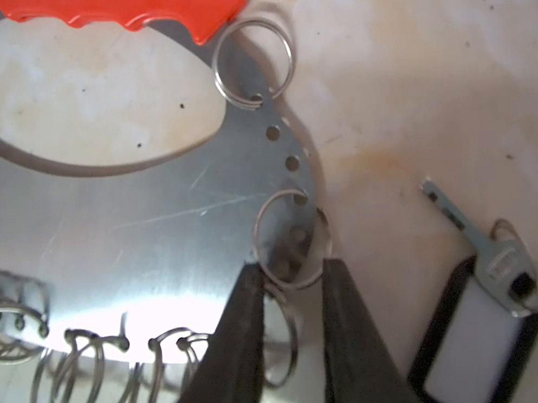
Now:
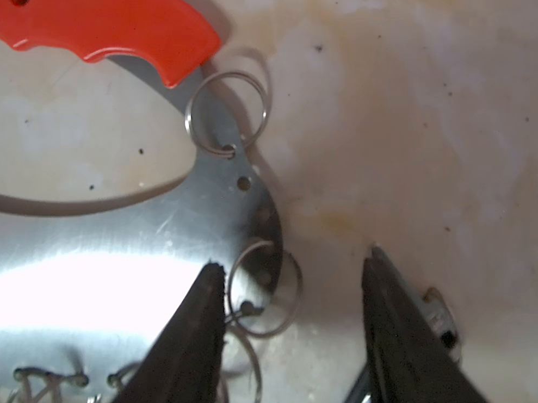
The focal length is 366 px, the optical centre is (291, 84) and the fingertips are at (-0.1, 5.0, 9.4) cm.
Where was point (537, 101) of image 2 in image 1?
out of view
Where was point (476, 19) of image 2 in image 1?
out of view
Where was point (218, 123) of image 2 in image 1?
[245, 74]
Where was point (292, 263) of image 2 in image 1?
[323, 220]
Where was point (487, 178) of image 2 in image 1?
out of view
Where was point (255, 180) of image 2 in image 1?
[284, 129]
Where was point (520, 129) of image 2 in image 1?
out of view
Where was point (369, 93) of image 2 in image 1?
[400, 20]
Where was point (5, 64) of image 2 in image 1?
[66, 42]
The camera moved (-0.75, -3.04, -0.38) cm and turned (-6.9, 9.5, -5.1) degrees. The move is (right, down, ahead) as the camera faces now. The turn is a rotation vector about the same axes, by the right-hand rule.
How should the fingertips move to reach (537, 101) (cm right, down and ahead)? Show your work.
In image 1: out of view, so can't triangulate
Depth by eye ≈ 10.7 cm
Right of the camera = (x − centre x) × depth / focal length = (537 − 291) × 10.7 / 366 = 7.2 cm
Down from the camera = (y − centre y) × depth / focal length = (101 − 84) × 10.7 / 366 = 0.5 cm
Offset = (right, down, depth) − fingertips = (7.2, 0.5, 10.7) − (-0.1, 5.0, 9.4) = (7.3, -4.5, 1.3) cm
Between the fingers? no
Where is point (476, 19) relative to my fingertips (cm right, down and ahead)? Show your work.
In image 1: out of view, so can't triangulate
Depth by eye ≈ 10.8 cm
Right of the camera = (x − centre x) × depth / focal length = (476 − 291) × 10.8 / 366 = 5.5 cm
Down from the camera = (y − centre y) × depth / focal length = (19 − 84) × 10.8 / 366 = -1.9 cm
Offset = (right, down, depth) − fingertips = (5.5, -1.9, 10.8) − (-0.1, 5.0, 9.4) = (5.6, -6.9, 1.4) cm
Between the fingers? no
